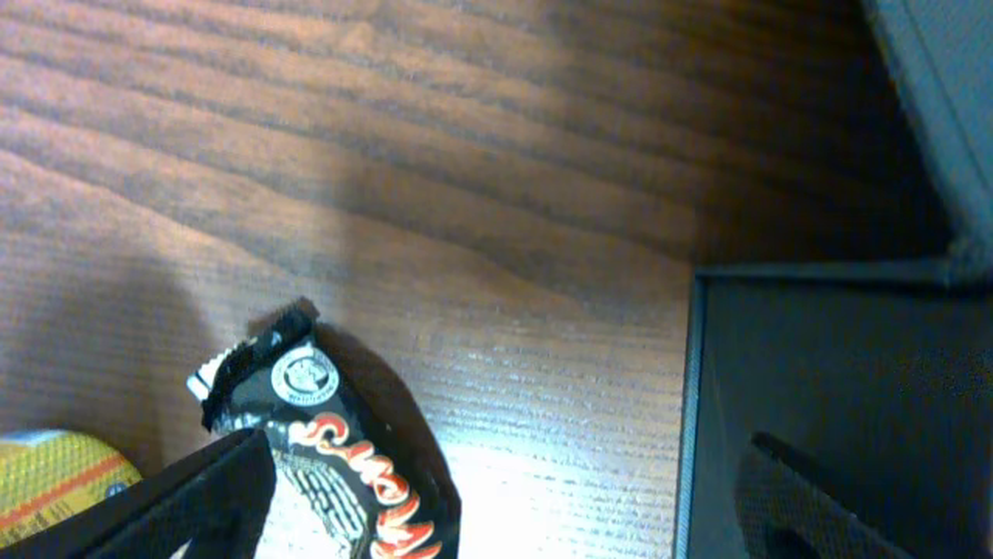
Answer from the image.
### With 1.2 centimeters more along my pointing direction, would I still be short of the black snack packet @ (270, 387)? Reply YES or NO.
YES

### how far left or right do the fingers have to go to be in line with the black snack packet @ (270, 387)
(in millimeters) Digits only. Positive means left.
+54

